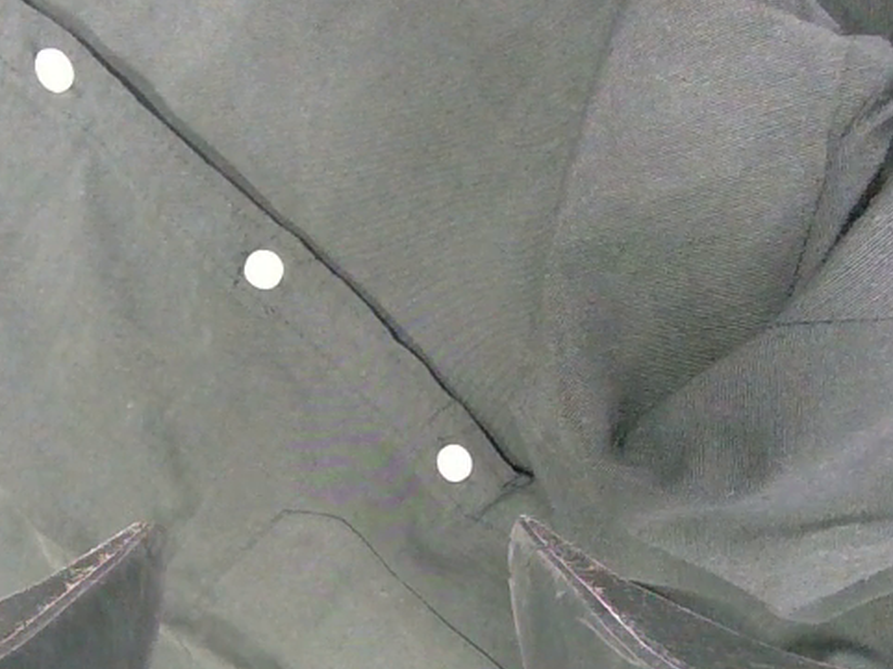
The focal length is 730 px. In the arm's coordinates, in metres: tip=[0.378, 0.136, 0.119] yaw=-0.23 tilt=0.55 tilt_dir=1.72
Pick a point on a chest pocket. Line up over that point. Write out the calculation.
Chest pocket: at (360, 642)
Where the gripper would land: (409, 399)
Offset right in the picture ~ -0.018 m
Offset up in the picture ~ -0.098 m
Picture right, in the arm's axes = (cos(yaw), sin(yaw)) = (cos(-0.23), sin(-0.23)) = (0.974, -0.228)
Picture up, in the arm's axes = (-sin(yaw), cos(yaw)) = (0.228, 0.974)
Move = offset right * picture right + offset up * picture up = -0.018 * (0.974, -0.228) + (-0.098) * (0.228, 0.974) = (-0.040, -0.091) m
Goal = tip + move = (0.378, 0.136) + (-0.040, -0.091) = (0.338, 0.045) m
Length of the move = sqrt((-0.040)**2 + (-0.091)**2) = 0.099 m
Lined up before moving (within 0.02 m)? 0.099 >= 0.02, so no
